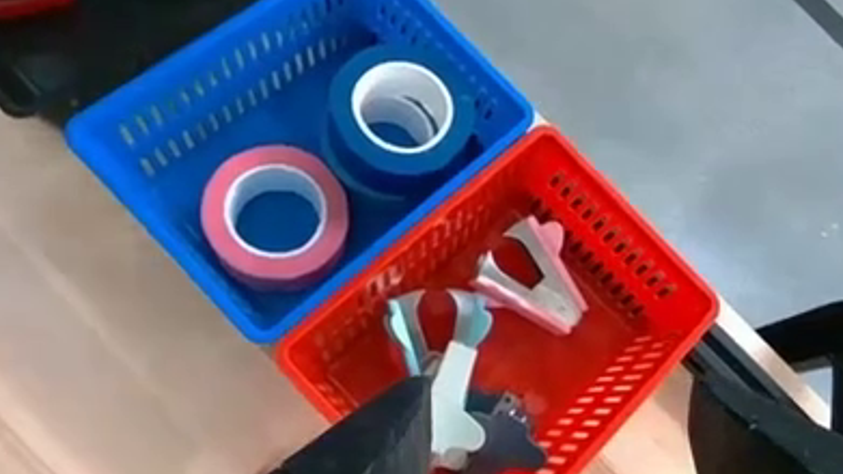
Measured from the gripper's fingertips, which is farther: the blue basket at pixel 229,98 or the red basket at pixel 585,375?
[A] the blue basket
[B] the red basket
A
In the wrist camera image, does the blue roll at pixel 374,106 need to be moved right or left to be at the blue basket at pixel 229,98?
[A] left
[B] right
A
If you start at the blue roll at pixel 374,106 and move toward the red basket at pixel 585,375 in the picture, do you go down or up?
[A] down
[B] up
A
